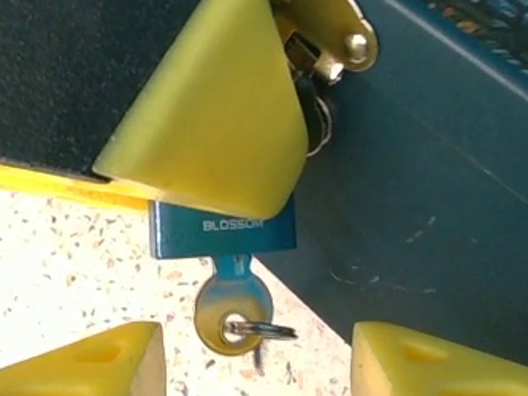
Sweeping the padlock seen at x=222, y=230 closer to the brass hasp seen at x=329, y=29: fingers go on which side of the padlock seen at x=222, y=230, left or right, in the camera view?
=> Left
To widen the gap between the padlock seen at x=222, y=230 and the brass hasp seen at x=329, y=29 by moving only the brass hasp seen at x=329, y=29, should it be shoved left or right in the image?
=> Right
